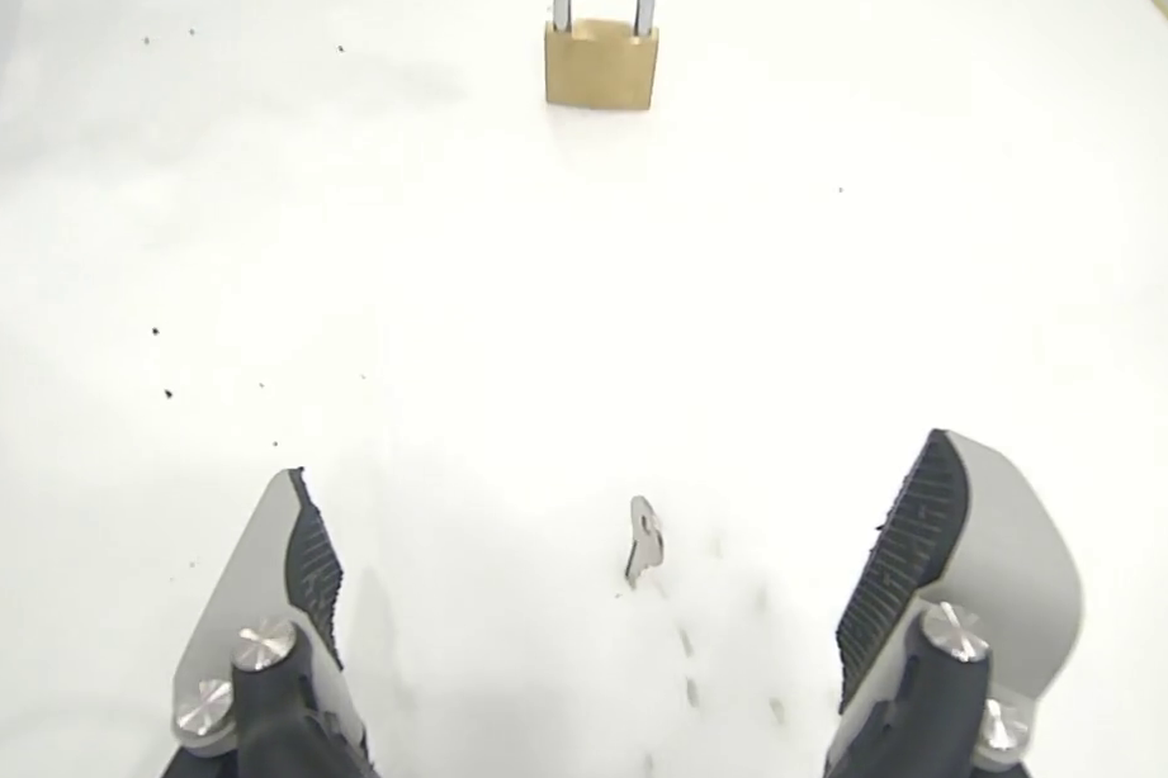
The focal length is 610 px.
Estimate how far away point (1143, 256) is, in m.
0.243
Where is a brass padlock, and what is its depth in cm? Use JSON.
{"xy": [596, 63], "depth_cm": 24.1}
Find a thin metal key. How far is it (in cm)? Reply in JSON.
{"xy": [647, 551], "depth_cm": 18.7}
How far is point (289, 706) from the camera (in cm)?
7.3
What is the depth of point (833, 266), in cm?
23.3
